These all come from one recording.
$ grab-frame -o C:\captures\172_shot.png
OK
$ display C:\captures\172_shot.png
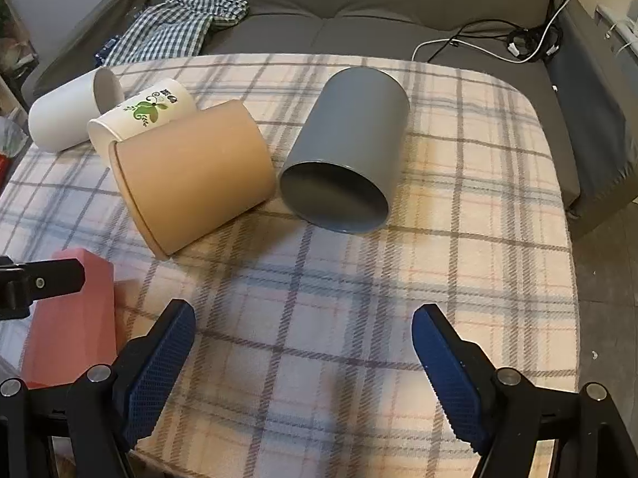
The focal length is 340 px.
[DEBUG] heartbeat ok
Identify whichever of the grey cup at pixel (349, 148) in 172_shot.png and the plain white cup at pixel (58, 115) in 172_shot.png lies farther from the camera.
plain white cup
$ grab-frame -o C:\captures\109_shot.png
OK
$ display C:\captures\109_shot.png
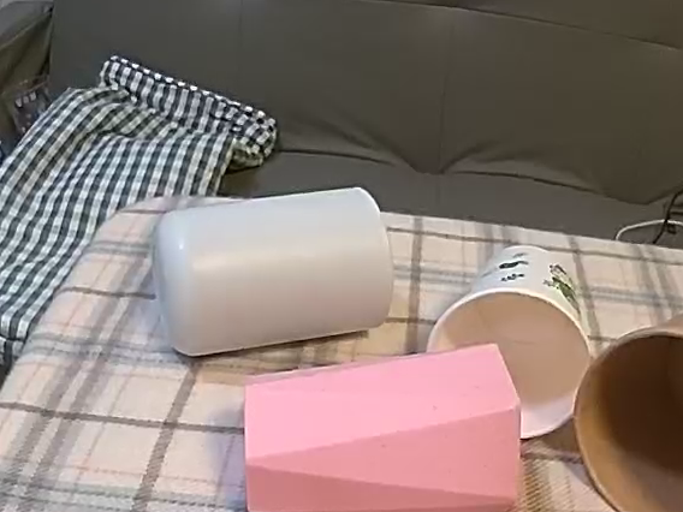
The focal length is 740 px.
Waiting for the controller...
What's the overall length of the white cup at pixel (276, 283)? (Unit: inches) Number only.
4.2
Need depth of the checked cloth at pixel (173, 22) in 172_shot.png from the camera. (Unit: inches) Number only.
29.5
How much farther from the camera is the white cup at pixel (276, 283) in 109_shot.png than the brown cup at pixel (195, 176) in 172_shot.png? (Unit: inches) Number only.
5.6
